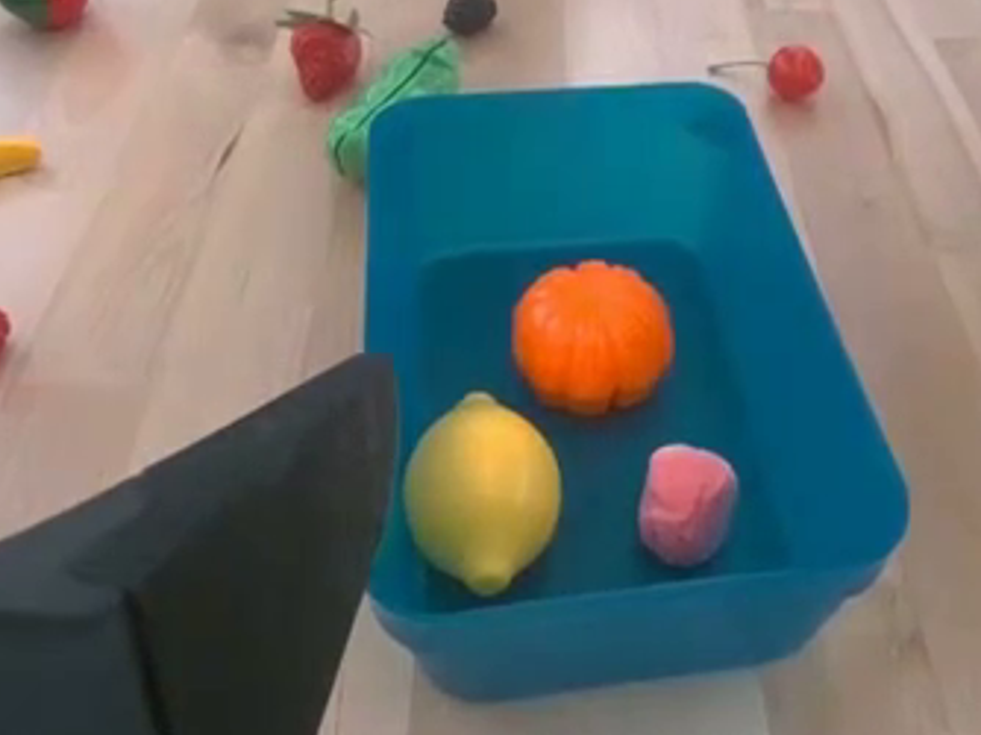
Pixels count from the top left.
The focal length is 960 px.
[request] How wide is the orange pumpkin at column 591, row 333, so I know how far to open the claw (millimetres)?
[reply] Approximately 52 millimetres
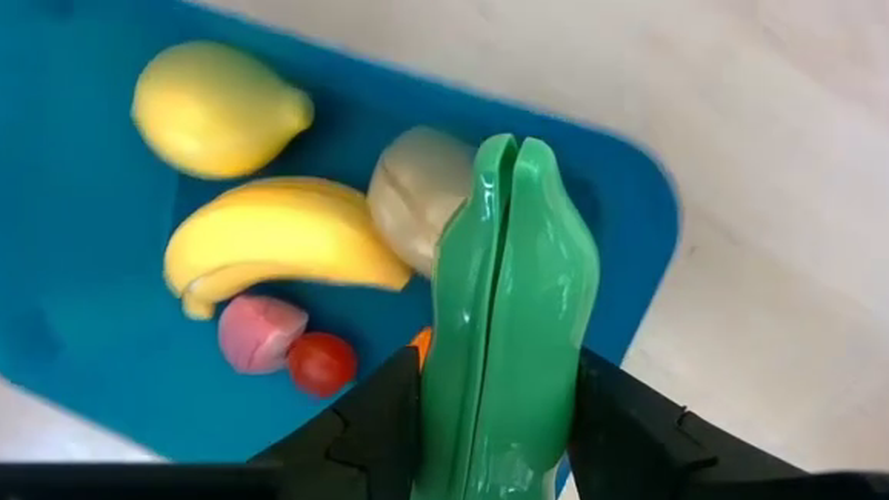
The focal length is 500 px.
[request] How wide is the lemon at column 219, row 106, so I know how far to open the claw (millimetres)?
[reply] Approximately 47 millimetres
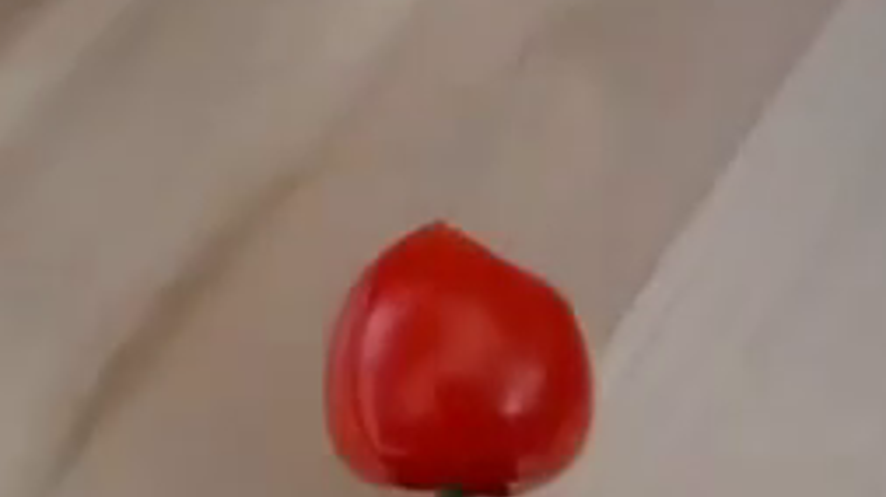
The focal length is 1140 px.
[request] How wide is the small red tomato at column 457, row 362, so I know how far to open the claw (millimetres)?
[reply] Approximately 25 millimetres
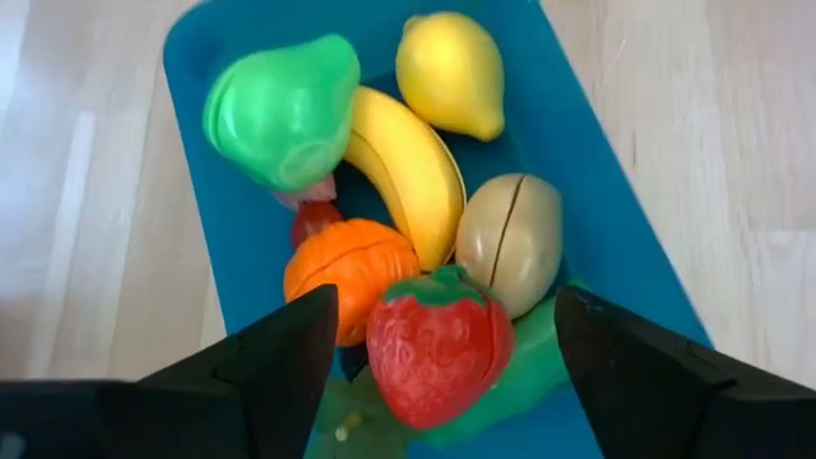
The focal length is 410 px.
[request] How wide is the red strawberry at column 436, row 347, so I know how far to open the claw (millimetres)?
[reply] Approximately 42 millimetres
